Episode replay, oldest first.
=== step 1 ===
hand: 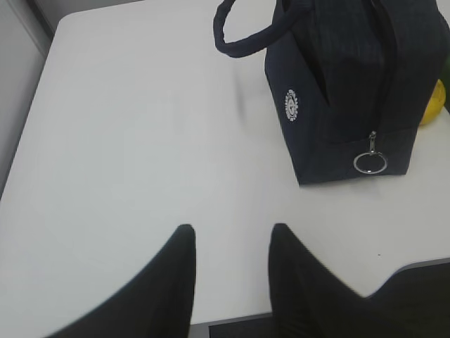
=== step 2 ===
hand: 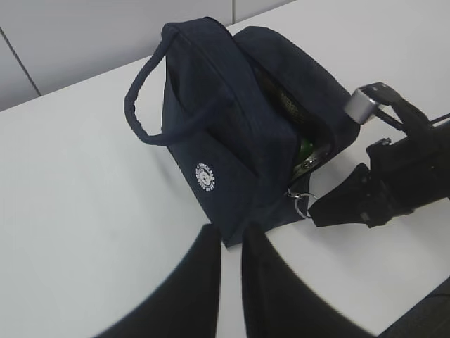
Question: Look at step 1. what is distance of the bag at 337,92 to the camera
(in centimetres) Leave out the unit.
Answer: 29.4

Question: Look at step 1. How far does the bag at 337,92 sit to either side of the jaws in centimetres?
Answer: 9.1 right

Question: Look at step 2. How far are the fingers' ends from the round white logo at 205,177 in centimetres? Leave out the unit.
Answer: 27.2

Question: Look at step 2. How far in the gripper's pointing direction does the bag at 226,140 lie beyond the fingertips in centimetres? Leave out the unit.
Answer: 21.9

